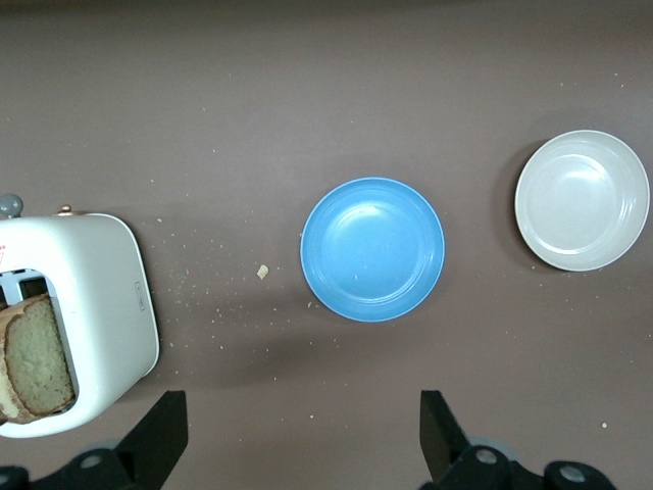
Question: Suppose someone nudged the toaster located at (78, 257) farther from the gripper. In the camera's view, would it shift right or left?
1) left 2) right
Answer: 1) left

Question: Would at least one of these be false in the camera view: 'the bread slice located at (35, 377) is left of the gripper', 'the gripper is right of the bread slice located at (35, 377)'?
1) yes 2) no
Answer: 2) no

